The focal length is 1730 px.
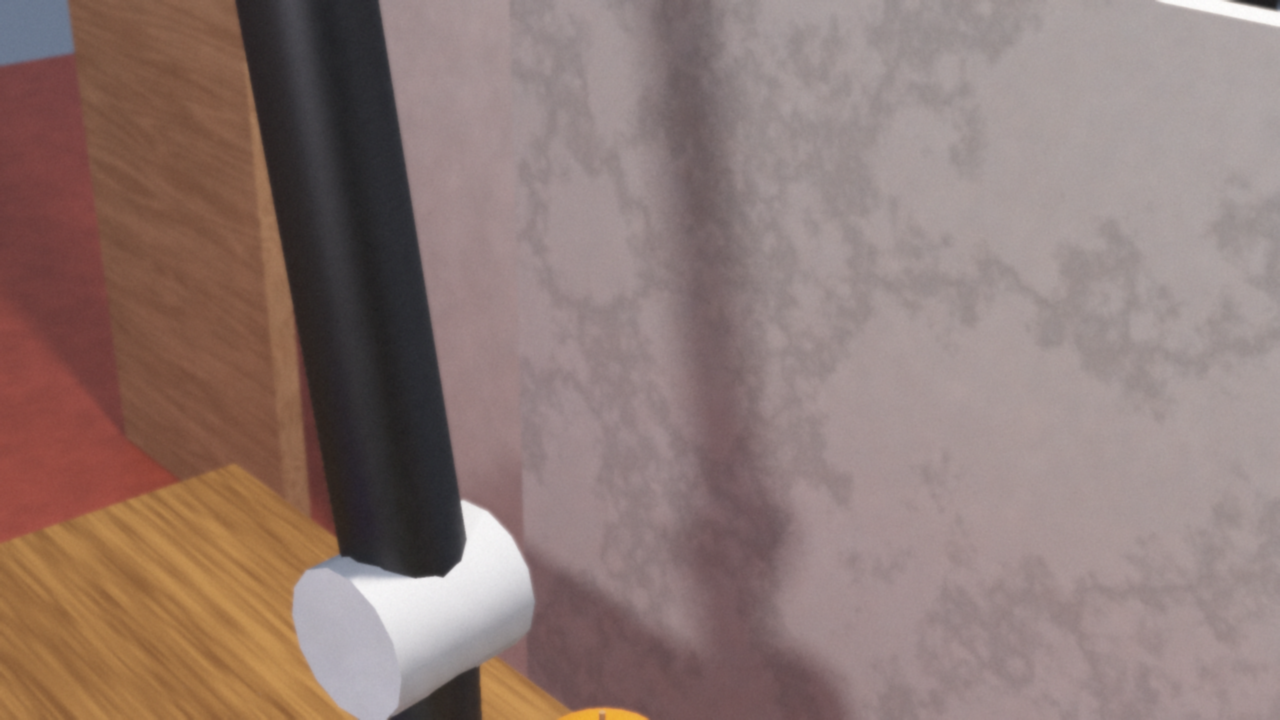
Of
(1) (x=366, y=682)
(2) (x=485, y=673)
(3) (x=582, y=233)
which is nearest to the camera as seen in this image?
(1) (x=366, y=682)

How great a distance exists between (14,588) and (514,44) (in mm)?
436

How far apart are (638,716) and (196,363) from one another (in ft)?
5.912

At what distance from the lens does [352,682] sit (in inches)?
21.81

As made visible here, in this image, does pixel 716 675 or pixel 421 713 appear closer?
pixel 421 713

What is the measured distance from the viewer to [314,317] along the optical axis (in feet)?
1.705

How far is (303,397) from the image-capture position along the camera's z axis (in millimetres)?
2804

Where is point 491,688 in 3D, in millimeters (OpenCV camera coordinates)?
(-71, 157, 826)

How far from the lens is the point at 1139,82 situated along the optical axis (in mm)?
739

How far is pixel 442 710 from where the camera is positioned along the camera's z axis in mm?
565

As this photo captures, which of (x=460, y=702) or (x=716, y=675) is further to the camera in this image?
(x=716, y=675)

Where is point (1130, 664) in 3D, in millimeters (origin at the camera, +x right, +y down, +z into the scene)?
(235, 146, 831)

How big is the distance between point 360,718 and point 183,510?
1.490 ft

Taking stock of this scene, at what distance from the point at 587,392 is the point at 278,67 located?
63.5 centimetres

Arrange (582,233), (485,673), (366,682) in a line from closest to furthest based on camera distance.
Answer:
(366,682) → (485,673) → (582,233)

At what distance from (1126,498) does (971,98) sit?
0.200m

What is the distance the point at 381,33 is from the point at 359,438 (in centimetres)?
12.2

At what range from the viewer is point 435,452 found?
1.774ft

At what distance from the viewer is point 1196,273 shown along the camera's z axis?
0.743 m

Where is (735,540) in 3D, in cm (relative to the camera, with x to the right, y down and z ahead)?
(5.7, 10.8, 104.1)

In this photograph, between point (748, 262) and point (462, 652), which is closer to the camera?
point (462, 652)

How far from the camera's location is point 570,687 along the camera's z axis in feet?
4.049

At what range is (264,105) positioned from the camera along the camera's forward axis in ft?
1.650
